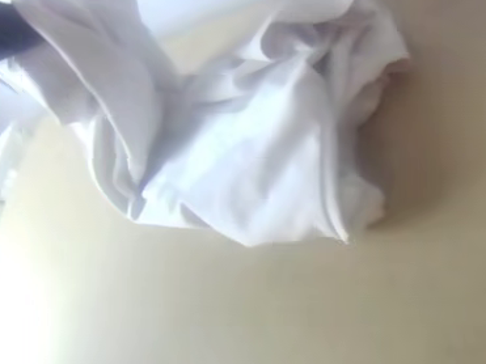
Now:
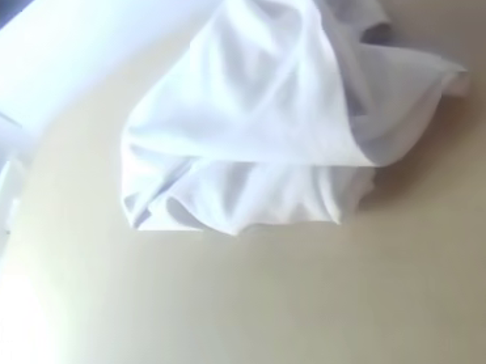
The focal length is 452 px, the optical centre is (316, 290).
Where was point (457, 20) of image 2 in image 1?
[470, 61]
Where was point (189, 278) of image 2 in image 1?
[194, 276]
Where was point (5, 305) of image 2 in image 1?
out of view
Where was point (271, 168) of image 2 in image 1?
[289, 190]
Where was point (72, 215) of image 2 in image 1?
[73, 197]
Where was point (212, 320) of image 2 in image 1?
[216, 319]
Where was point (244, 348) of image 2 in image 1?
[246, 349]
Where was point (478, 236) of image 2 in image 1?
[468, 271]
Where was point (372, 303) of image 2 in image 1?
[369, 320]
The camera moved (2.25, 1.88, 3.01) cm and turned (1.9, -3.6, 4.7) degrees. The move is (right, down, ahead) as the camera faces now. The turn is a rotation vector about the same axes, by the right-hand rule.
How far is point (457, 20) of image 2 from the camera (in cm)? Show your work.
Match in image 1: (470, 61)
Lens distortion: too large to triangulate
Depth: about 28.8 cm
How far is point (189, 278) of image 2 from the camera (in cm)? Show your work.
Match in image 1: (194, 276)
Lens distortion: small
Without the rotation = (194, 276) rotated by (-1.9, 3.6, -4.7) degrees = (224, 300)
Shift in x = 224 - 189 = 35 px
Pixels from centre = 224 - 316 = -92 px
Depth = (focal length * move right - pixels from centre * move ahead) / shift = (452 * 2.25 - (-92) * 3.01) / 35 = (1017 - (-276.92)) / 35 = 1293.92 / 35 = 37.0 cm
